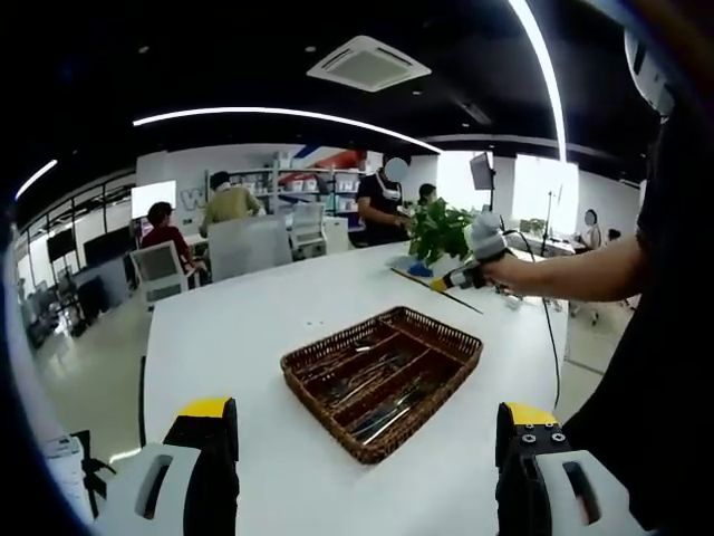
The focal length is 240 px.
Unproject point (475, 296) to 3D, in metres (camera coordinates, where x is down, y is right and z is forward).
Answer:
(0.032, 0.385, 0.787)

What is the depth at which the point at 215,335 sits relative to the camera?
47.8 centimetres

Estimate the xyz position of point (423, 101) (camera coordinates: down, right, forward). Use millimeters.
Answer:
(-3167, 922, 2988)

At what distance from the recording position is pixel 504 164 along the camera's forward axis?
4.00 metres

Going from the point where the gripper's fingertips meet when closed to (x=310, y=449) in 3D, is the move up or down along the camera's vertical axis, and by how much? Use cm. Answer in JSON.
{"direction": "down", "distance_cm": 18.3}

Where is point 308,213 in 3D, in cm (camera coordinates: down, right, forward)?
(-94.7, -78.1, 285.4)

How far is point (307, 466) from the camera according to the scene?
246 mm

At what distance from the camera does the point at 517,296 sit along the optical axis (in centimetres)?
78.0

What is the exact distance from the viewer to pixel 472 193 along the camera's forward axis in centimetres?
445.4

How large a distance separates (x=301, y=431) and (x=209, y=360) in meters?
0.26

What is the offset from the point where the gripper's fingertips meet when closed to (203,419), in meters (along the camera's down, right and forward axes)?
(0.006, -0.069, -0.054)

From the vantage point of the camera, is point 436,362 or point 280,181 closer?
point 436,362

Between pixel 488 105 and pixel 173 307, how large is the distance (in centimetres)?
466.2

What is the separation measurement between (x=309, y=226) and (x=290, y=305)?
245.2 centimetres

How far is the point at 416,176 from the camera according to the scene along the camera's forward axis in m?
5.46

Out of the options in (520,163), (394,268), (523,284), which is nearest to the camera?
(523,284)

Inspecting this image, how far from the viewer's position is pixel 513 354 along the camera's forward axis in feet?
1.57

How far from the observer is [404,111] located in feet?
11.34

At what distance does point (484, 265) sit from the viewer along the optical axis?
0.38 m

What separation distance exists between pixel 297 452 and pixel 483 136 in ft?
19.33

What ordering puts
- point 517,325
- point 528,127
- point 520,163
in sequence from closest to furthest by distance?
point 517,325 → point 528,127 → point 520,163

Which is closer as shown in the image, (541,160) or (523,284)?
(523,284)

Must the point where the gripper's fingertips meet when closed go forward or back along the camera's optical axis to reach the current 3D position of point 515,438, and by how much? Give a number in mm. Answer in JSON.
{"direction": "back", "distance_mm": 63}

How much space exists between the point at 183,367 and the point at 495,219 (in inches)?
26.28

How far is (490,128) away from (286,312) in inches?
208.03

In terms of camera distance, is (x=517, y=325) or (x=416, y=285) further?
(x=416, y=285)

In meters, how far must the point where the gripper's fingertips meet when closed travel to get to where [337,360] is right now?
0.35
